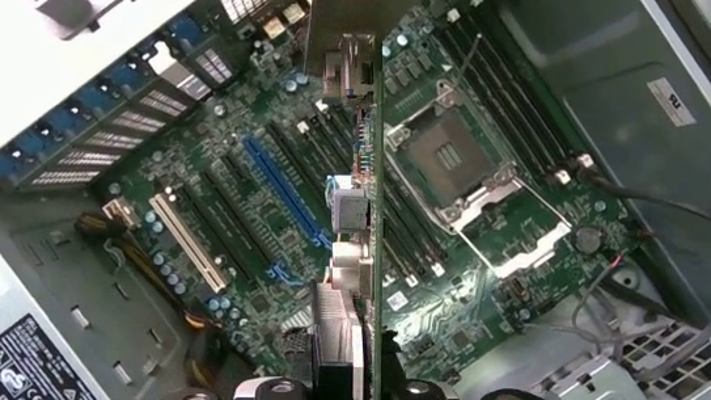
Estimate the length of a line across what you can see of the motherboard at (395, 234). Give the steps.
Real span ~ 29.0 cm
Edges: (256, 46), (483, 353)
Span in pixels = sqrt((483 - 256)**2 + (353 - 46)**2) = 382 px
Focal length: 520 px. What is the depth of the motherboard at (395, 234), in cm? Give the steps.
Depth = focal length * real span / span in pixels = 520 * 29.0 / 382 = 39.5 cm
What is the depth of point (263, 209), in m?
0.392
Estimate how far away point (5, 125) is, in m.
0.243
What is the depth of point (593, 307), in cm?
41.2
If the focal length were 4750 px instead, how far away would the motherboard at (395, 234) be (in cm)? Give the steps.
Depth = focal length * real span / span in pixels = 4750 * 29.0 / 382 = 360.6 cm
